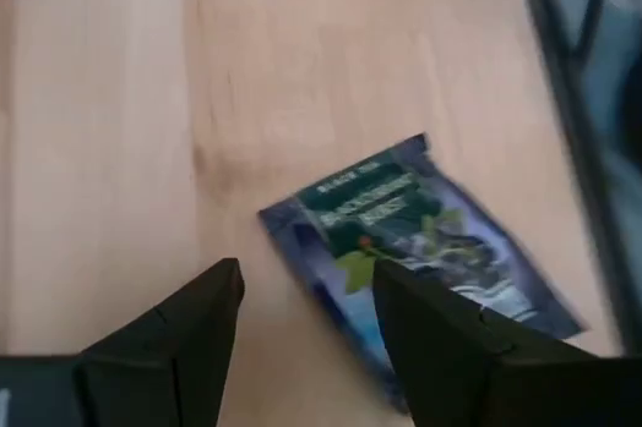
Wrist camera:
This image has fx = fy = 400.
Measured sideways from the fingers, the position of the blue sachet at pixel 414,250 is 29 mm to the right.
